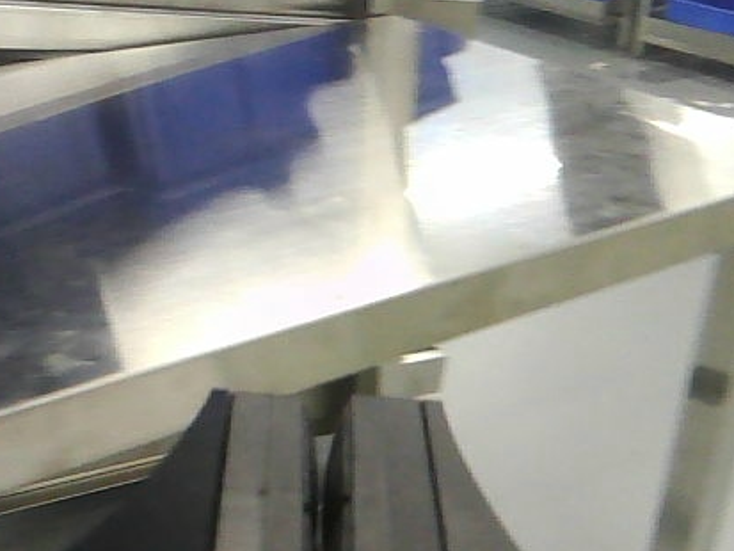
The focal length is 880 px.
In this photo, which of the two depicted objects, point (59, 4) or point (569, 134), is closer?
point (569, 134)

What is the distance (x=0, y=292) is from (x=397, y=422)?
1.079 feet

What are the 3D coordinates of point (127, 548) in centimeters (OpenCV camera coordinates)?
(-2.1, 2.4, 7.8)

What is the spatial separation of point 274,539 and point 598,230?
18.06 inches

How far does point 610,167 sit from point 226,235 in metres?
0.281

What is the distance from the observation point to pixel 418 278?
440 mm

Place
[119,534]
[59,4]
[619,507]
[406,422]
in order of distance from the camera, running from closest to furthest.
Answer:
[119,534], [406,422], [59,4], [619,507]

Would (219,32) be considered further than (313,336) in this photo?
Yes

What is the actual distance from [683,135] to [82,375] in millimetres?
499

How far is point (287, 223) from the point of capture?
0.475m

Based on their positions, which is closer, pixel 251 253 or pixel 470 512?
pixel 470 512

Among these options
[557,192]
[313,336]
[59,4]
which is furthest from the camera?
[59,4]

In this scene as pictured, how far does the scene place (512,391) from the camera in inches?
63.83

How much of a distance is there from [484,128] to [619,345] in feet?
3.936

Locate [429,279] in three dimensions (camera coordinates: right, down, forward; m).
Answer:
(0.031, 0.002, 0.440)

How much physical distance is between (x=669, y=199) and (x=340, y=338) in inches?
10.40

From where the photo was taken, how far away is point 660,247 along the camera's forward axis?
0.544m

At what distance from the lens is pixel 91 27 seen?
2.702ft

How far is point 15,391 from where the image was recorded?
32.6 cm

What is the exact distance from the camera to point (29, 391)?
1.072 ft

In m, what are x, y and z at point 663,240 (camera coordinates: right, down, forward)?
(0.176, -0.021, 0.544)

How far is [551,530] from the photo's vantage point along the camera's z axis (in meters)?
1.316

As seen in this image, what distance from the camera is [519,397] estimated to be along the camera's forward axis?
5.264 ft
